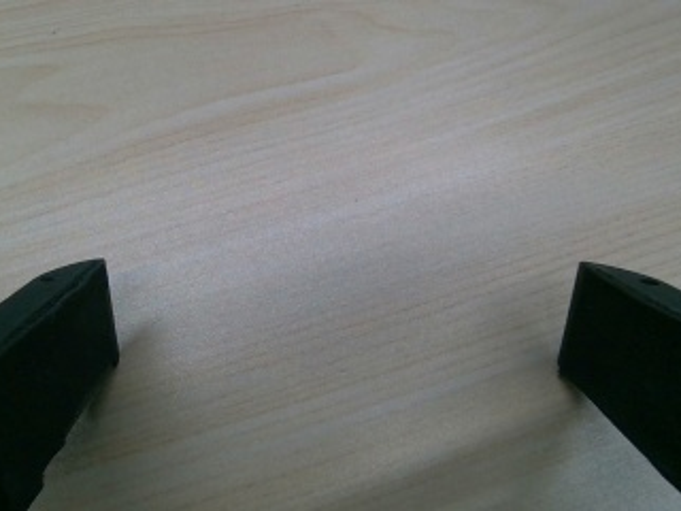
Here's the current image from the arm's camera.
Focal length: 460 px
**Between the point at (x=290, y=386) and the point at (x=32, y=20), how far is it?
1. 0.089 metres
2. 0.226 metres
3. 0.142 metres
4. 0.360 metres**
3

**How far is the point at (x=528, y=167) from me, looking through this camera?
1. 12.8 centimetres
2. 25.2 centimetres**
1

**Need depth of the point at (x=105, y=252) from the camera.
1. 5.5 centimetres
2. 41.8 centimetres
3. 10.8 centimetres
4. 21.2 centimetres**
3

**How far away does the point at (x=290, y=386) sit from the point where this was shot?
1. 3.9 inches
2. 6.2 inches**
1

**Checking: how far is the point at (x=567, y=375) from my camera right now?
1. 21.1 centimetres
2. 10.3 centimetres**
2

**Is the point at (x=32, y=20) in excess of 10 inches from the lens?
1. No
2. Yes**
1

